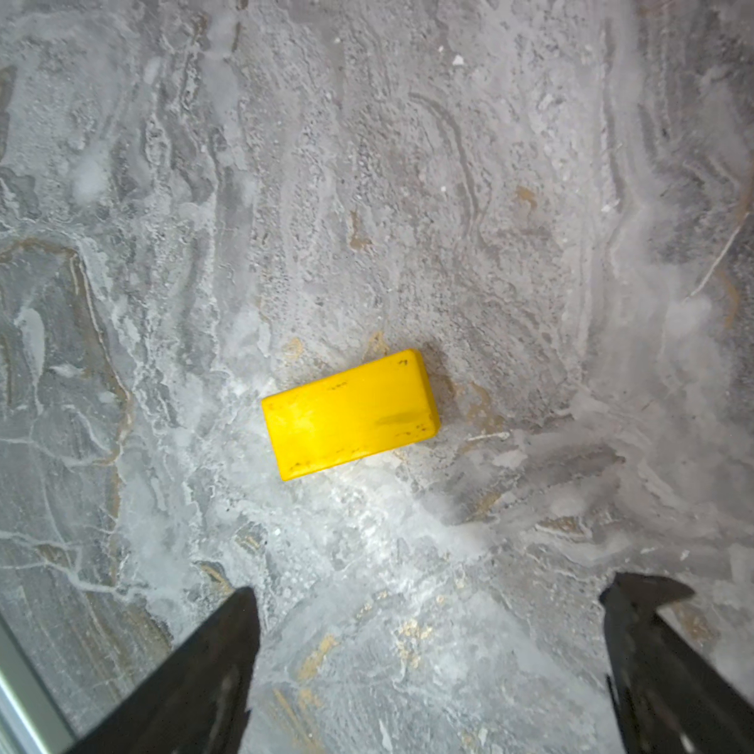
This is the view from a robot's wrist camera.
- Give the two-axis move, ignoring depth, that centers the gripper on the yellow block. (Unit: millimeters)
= 27 to the left, then 11 up
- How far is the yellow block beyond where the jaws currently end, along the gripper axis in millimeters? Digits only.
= 62
